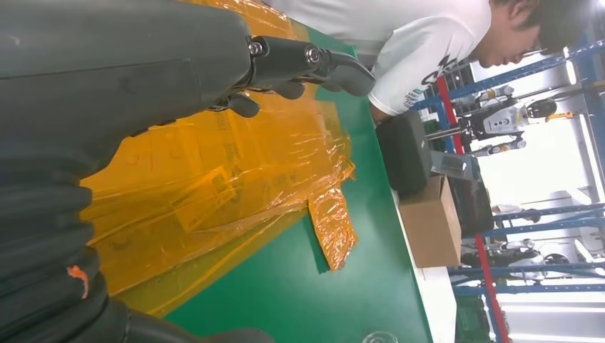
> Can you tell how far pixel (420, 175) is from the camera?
0.861 m
